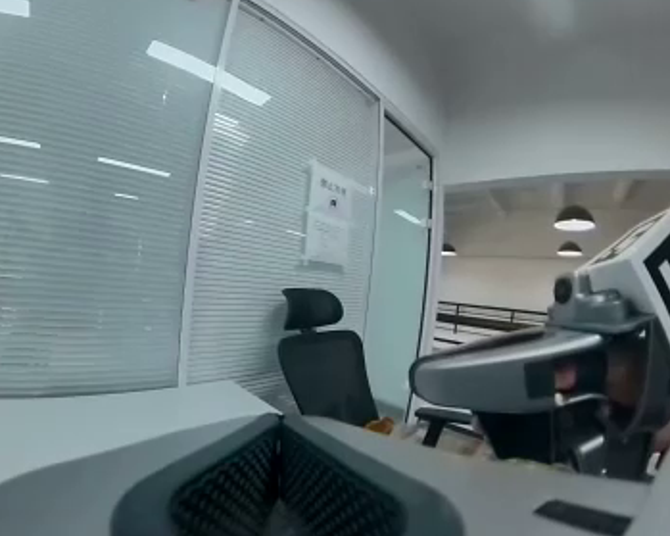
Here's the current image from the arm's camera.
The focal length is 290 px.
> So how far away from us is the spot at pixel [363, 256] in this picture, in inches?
65.6
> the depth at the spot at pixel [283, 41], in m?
1.185
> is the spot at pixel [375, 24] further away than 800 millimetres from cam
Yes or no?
Yes.
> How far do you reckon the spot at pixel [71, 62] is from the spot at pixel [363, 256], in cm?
155.6
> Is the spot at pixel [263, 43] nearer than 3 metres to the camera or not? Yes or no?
Yes.
